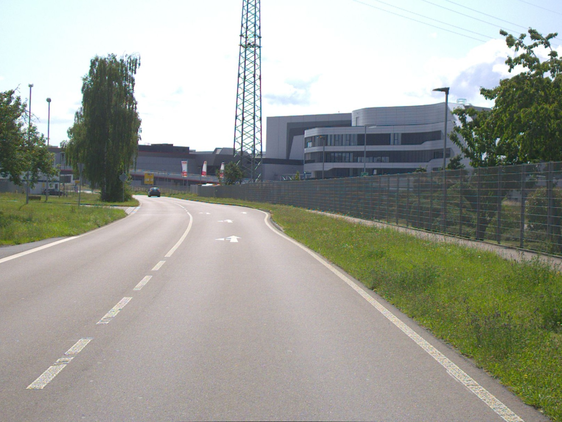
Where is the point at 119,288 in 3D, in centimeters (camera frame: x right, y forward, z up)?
(-246, 1836, -117)

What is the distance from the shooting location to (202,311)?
15001mm

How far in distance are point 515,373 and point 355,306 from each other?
240 inches

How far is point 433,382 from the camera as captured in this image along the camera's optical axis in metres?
9.56

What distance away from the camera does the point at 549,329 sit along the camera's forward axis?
1139 cm

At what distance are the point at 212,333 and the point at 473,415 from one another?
491cm

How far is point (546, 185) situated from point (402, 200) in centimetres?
2275

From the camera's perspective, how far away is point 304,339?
12452mm

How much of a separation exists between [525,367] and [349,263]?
13.7 meters

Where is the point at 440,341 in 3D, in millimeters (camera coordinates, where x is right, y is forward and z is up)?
(1608, 12140, -1306)

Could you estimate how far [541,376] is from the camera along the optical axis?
9586 mm

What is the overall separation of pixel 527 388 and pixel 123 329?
17.2 feet

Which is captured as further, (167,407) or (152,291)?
(152,291)

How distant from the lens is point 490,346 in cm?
1086

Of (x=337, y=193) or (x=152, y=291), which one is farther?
(x=337, y=193)

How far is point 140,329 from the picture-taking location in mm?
13169

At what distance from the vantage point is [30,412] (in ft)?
27.0

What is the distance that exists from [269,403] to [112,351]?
3.18 meters

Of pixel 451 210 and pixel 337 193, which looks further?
pixel 337 193

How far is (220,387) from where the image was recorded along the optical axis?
9.39 m

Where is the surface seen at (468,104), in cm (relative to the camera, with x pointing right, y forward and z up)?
(592, 3799, 332)

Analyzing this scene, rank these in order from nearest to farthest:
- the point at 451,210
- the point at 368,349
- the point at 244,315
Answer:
the point at 368,349, the point at 244,315, the point at 451,210

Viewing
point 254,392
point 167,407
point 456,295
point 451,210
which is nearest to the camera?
point 167,407
